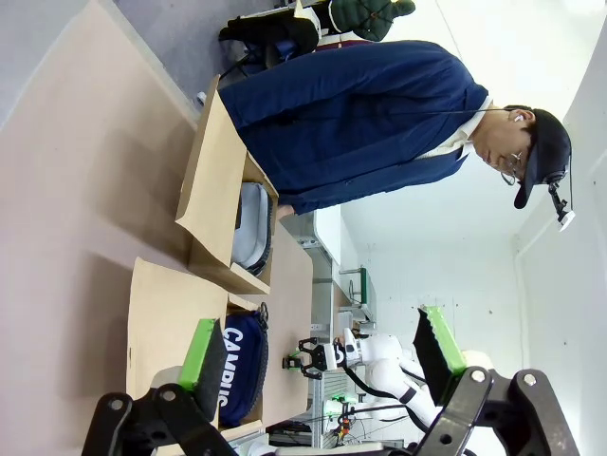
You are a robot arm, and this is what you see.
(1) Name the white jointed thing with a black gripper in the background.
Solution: A robot arm
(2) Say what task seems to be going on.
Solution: Sorting or packing pouches into boxes
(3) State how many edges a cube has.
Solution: A cube has twelve edges.
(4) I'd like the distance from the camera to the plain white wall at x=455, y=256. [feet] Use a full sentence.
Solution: Looking through the camera, the plain white wall at x=455, y=256 is about 11.3 ft away.
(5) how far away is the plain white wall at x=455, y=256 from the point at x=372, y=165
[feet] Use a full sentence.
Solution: The actual distance between the point at x=372, y=165 and the plain white wall at x=455, y=256 is close to 9.9 ft.
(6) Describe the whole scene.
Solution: The view is turned sideways and shows a person in a dark cap, glasses and a navy jacket standing at a table with two open cardboard boxes. One box holds a grey pouch and the other a navy pouch with white lettering. Black gripper jaws with green pads are in the foreground, and a white robot arm is in the background of the pale room.
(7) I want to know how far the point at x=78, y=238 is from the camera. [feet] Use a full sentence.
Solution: The camera's distance to the point at x=78, y=238 comes out to 1.2 ft.
